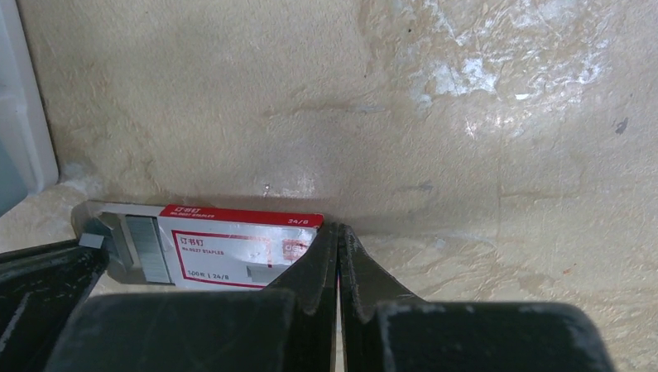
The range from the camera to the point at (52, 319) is 14.0 centimeters.
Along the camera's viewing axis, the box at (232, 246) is 15.0 centimeters out.
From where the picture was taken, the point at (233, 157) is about 14.6 centimeters away.
